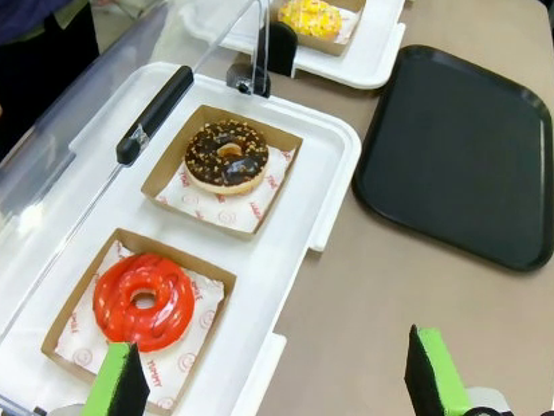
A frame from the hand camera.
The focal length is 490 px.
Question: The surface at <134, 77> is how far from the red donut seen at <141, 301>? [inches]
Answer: 8.1

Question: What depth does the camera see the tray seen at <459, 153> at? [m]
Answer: 0.606

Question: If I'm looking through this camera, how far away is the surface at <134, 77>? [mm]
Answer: 386

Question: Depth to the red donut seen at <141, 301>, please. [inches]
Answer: 17.3

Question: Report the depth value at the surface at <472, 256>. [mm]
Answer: 523

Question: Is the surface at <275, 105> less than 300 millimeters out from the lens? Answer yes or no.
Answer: no

